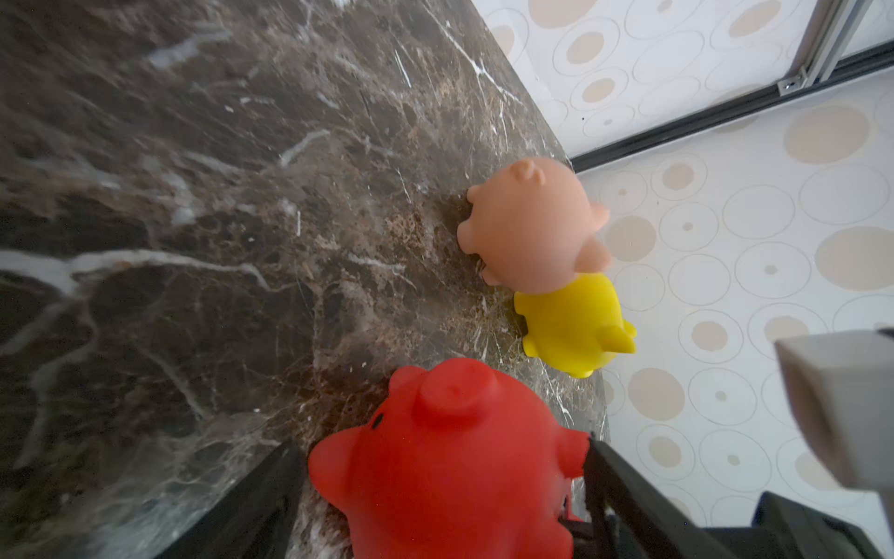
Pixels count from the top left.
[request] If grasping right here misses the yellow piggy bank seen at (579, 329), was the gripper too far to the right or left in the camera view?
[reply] left
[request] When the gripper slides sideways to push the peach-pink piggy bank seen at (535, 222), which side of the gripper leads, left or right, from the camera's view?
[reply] right
